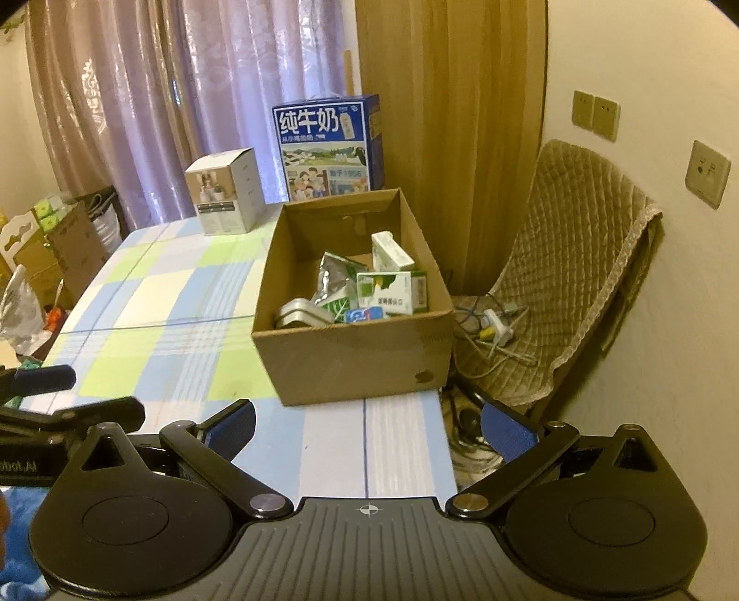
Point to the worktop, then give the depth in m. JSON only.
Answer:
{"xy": [161, 296], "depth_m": 0.640}

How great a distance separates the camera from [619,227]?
510mm

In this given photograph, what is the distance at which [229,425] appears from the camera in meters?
0.101

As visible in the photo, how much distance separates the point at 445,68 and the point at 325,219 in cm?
52.0

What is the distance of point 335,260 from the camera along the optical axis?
0.585m

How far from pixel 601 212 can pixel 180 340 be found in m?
0.840

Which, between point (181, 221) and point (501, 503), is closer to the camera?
point (501, 503)

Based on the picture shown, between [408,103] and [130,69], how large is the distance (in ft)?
4.861

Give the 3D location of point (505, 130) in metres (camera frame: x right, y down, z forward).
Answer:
(0.380, -0.524, 0.797)

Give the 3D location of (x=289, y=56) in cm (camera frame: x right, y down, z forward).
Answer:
(-35.5, -120.0, 121.0)

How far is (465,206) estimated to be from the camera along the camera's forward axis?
0.957 meters

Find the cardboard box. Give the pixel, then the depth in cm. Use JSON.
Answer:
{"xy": [353, 356], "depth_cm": 37.6}

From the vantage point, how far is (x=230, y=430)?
0.336 ft

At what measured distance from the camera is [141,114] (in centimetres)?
123.4

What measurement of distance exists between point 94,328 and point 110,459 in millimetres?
743

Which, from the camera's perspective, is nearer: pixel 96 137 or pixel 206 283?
pixel 206 283

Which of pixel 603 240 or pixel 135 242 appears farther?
pixel 135 242

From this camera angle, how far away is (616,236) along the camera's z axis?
520 mm

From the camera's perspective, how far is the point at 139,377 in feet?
1.580
